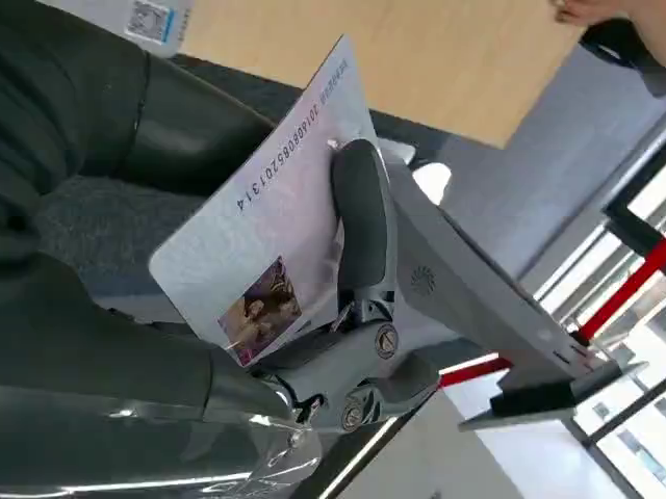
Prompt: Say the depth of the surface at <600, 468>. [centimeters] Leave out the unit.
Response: 324.3

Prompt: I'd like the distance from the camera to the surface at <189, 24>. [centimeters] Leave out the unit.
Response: 31.9

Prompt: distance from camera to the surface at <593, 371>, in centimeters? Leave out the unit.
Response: 107.5

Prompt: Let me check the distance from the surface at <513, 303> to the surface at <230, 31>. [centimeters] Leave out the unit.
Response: 115.2

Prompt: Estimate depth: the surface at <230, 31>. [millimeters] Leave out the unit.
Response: 336

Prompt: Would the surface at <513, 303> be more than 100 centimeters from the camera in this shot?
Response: yes

